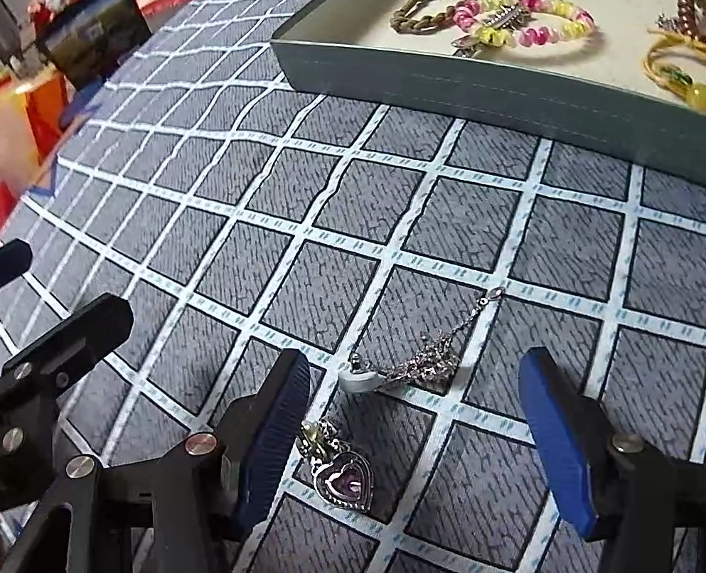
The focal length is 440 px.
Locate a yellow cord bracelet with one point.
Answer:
[691,76]

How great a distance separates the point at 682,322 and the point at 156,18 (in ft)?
5.988

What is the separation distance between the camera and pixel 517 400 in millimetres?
120

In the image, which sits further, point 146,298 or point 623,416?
point 146,298

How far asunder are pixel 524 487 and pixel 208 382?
11.5 centimetres

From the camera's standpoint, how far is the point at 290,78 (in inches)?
8.51

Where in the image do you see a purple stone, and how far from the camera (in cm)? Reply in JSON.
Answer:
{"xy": [346, 478], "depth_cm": 12.2}

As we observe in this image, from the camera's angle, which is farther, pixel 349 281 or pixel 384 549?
pixel 349 281

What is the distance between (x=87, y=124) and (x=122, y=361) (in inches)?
9.77

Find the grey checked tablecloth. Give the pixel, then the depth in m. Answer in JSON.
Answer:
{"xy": [481, 218], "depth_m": 0.150}

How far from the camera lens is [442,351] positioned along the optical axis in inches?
5.26

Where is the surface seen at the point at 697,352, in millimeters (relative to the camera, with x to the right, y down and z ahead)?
(105, 23, 103)

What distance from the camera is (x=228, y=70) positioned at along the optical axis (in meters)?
0.264

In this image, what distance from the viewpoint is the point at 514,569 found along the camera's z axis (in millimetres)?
97

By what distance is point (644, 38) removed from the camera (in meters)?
0.164

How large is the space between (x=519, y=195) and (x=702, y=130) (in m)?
0.073

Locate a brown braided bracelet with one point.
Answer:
[431,8]

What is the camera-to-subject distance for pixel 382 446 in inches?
5.01

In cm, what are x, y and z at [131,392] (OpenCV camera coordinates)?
(-9.6, 4.6, 16.7)

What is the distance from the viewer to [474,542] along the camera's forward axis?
0.105m

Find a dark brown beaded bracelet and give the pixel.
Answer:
(705,15)

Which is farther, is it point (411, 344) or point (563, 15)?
point (563, 15)
